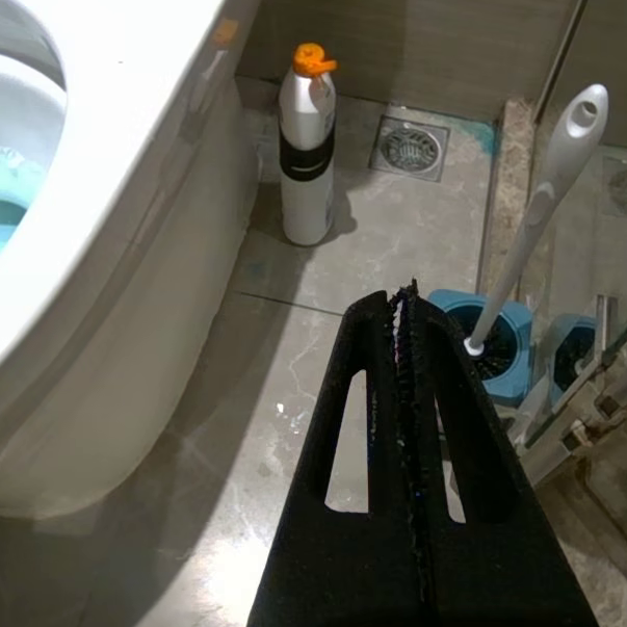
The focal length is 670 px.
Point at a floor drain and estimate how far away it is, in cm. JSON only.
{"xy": [411, 148], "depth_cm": 92.7}
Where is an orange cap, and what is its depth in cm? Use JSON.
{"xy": [310, 59], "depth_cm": 62.5}
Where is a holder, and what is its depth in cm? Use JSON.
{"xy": [490, 341], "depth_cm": 60.6}
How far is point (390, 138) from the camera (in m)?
0.933
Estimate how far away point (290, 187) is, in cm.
75.3
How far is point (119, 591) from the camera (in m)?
0.659
